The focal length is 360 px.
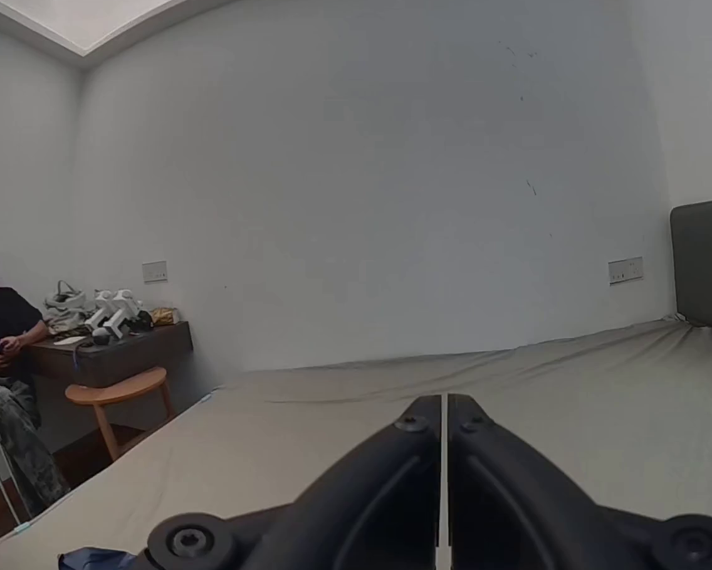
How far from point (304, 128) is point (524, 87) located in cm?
94.6

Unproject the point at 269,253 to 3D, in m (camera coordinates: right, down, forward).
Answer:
(-0.371, -0.126, 1.509)

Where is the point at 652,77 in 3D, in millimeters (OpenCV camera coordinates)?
(1262, -911, 985)

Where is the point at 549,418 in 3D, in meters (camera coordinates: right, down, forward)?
(0.461, 0.351, 0.761)

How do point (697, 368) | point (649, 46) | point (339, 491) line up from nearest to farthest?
point (339, 491) < point (697, 368) < point (649, 46)

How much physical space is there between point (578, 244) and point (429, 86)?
0.901 meters

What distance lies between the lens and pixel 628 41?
1027 mm

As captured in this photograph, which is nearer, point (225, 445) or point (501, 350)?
point (225, 445)

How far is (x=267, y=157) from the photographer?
146.6 centimetres

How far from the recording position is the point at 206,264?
5.216 feet

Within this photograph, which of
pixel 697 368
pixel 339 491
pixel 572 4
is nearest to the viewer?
pixel 339 491

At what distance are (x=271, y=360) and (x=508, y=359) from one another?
0.997m

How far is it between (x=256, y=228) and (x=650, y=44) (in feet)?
6.412

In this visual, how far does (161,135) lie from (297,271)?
1.041 m

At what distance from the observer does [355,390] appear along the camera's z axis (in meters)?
1.225

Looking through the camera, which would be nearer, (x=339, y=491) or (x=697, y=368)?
(x=339, y=491)

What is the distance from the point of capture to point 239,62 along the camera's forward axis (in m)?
1.459

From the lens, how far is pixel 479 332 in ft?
4.436

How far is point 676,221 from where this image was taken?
1.023 m

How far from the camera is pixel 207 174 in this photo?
1.543m

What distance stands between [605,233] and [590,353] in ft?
1.689

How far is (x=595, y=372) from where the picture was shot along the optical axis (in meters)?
0.919
